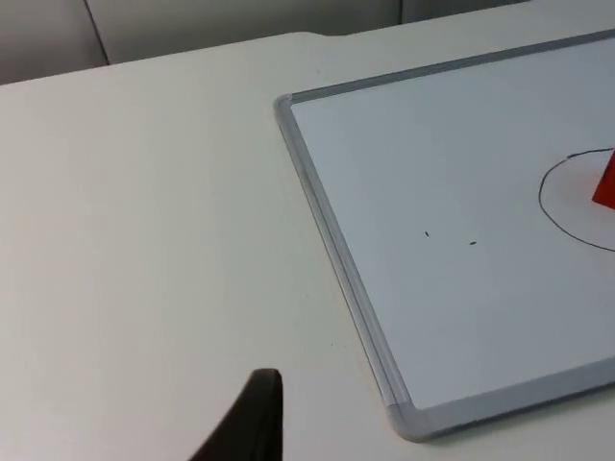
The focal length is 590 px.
* **the spot at x=491, y=310 depth estimate:** 453 millimeters
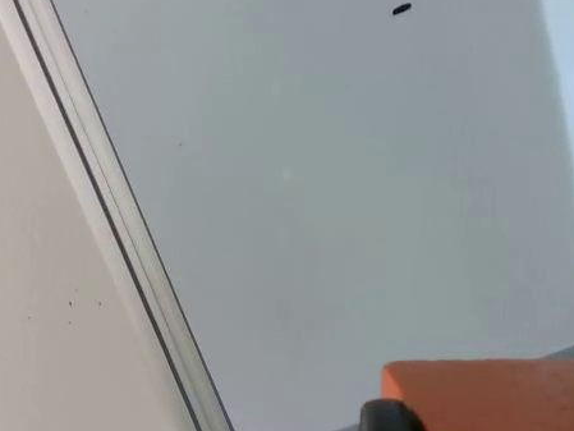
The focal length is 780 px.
* **the spot at x=354, y=379 depth estimate:** 269 millimeters
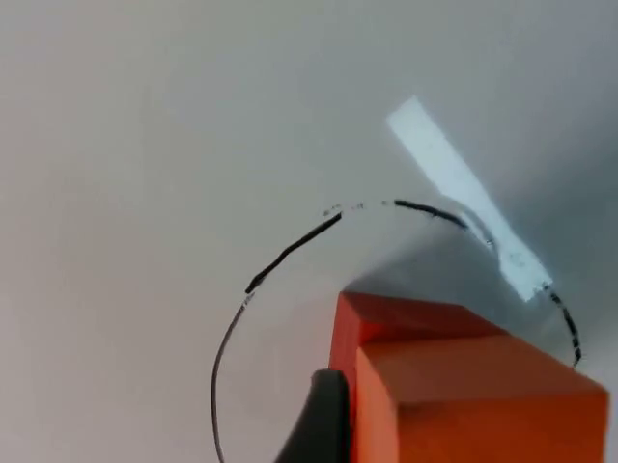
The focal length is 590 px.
* **the orange cube at x=477, y=405 depth estimate:** 125 millimeters
